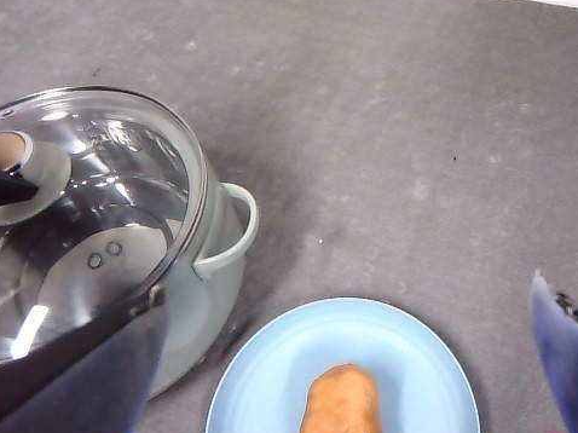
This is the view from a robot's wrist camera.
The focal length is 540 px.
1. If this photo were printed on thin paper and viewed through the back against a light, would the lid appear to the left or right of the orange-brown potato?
right
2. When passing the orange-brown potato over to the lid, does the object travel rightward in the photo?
no
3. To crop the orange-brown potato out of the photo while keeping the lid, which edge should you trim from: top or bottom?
bottom
